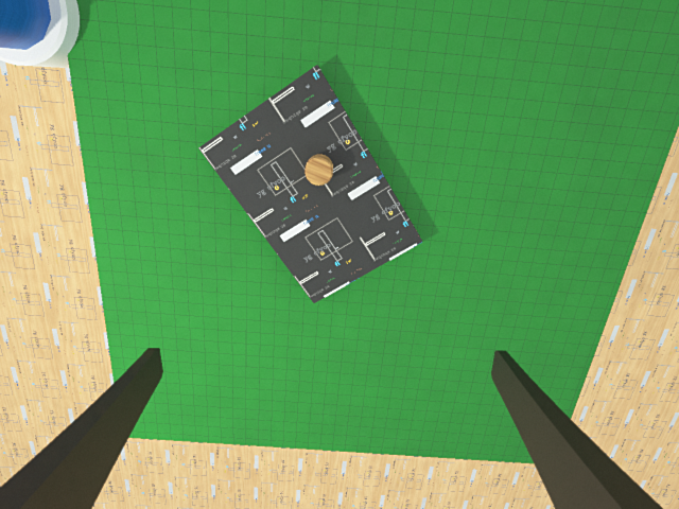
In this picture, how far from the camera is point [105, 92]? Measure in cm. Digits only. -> 37.6
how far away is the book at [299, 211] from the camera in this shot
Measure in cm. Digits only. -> 39.9
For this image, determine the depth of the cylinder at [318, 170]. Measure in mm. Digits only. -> 365
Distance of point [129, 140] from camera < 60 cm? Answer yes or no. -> yes
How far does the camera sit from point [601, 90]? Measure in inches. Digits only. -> 14.8
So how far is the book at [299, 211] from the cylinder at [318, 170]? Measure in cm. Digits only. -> 5.1
